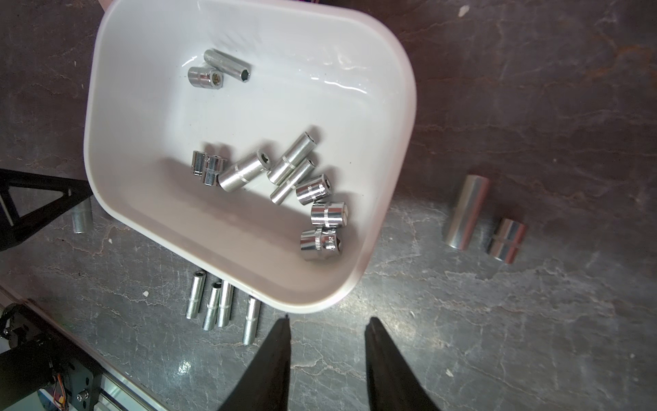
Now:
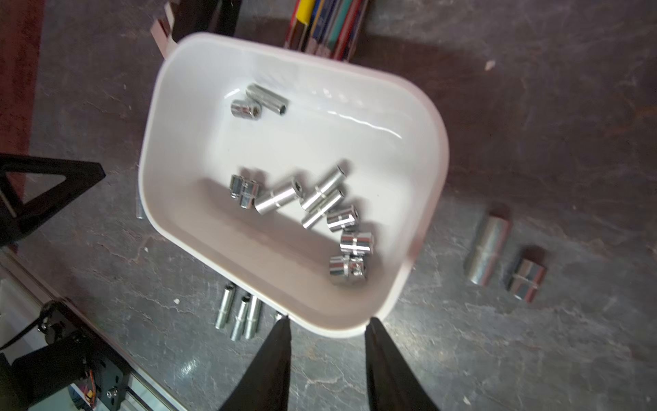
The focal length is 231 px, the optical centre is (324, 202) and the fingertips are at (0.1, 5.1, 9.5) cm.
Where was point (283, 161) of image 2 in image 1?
[252, 133]
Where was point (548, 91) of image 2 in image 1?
[525, 35]
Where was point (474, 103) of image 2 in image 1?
[448, 55]
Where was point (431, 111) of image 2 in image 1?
[397, 51]
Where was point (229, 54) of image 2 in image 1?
[181, 10]
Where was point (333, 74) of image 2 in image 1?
[291, 18]
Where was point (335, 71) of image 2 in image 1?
[292, 12]
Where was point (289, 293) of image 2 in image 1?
[262, 274]
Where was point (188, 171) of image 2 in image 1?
[146, 151]
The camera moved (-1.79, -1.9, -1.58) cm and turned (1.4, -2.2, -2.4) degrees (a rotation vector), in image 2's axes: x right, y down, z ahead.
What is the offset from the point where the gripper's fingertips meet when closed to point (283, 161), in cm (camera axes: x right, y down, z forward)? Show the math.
In image 1: (252, 133)
Lens distortion: small, but non-square pixels can throw off triangulation
Estimated depth: about 23.8 cm
Right of the camera: about -4.1 cm
Down from the camera: about -4.0 cm
Offset = (right, down, depth) - fingertips = (-4.1, -4.0, 23.8) - (0.1, 5.1, 9.5) = (-4.2, -9.1, 14.3) cm
Would closing now pinch that exact spot? no
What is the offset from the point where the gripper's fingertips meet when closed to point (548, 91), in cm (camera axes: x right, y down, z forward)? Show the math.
In image 1: (525, 35)
Lens distortion: small
Without the rotation = (525, 35) rotated by (-1.4, 2.2, 2.4) degrees = (544, 47)
Disparity in y = 47 - 91 = -44 px
Pixels from centre = 47 - 202 = -155 px
Depth = (focal length * move down - pixels from centre * move ahead) / disparity = (231 * (-1.9) - (-155) * (-1.58)) / (-44) = (-438.9 - 244.9) / (-44) = -683.8 / (-44) = 15.5 cm
Right of the camera: about 15.1 cm
Down from the camera: about -7.0 cm
Offset = (right, down, depth) - fingertips = (15.1, -7.0, 15.5) - (0.1, 5.1, 9.5) = (15.0, -12.1, 6.0) cm
Would closing now pinch that exact spot? no
